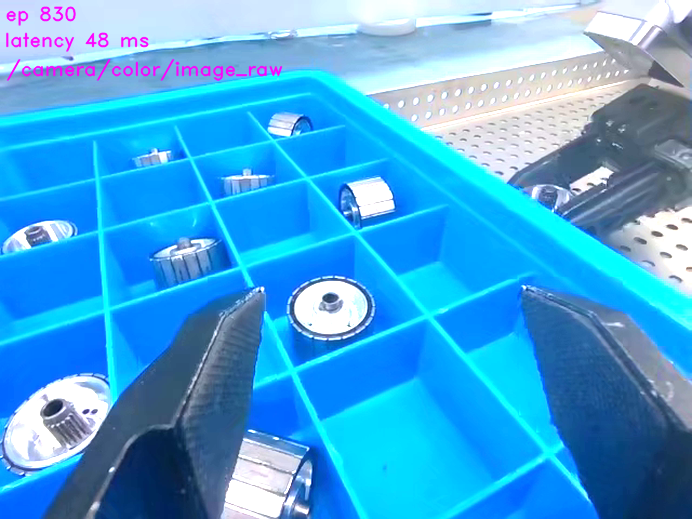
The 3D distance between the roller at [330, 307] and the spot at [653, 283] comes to 11.5 cm.
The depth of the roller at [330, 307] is 17.6 cm.
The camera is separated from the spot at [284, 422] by 15.0 cm.
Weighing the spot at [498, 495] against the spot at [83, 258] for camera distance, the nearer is the spot at [498, 495].
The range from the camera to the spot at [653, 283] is 14.0 cm.
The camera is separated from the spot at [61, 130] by 26.2 cm.
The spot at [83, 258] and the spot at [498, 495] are 20.0 cm apart.
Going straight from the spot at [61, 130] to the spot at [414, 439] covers 27.3 cm.
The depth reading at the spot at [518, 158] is 36.1 cm.
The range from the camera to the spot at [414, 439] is 15.6 cm.
